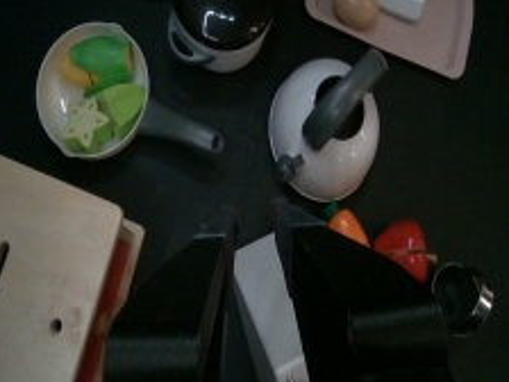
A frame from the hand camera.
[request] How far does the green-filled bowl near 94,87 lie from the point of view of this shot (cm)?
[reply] Depth: 37.2 centimeters.
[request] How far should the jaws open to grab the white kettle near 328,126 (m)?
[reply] I'd put it at 0.112 meters.
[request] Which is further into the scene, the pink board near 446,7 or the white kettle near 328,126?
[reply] Probably the pink board.
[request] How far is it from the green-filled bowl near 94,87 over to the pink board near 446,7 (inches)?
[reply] They're about 17.3 inches apart.
